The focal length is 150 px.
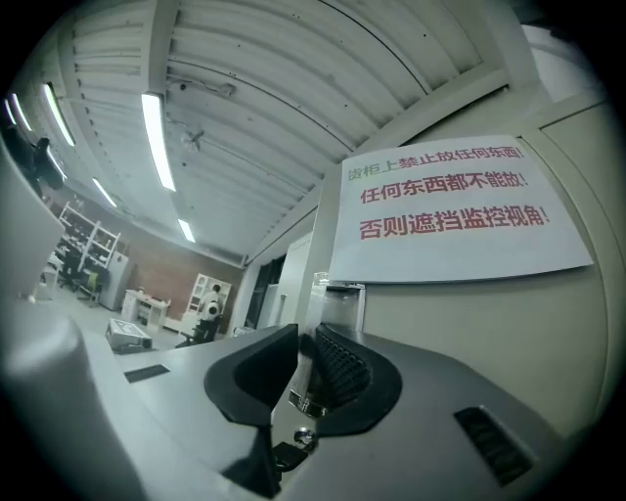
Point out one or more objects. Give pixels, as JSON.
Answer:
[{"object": "hanging key", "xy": [292, 449]}]

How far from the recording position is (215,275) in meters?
4.038

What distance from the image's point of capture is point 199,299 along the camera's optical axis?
11.748ft

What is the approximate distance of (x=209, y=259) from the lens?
4058mm

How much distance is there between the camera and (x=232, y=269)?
4.390m

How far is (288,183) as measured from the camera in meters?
1.613

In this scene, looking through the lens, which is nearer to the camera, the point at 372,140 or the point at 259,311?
the point at 372,140

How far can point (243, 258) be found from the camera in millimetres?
4598

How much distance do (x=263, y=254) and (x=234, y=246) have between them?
1265mm

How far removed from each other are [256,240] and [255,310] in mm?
1635

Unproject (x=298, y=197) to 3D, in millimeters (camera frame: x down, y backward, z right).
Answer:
(-706, -1808, -156)

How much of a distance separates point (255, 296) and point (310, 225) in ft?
8.532

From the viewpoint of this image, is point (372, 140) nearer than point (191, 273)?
Yes

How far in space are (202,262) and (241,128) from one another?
417.1 cm

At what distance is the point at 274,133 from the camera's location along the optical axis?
3.521ft

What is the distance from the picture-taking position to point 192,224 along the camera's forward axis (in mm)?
3013

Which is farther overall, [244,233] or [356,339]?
[244,233]

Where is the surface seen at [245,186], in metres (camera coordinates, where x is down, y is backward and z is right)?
(-0.866, -1.745, -0.862)
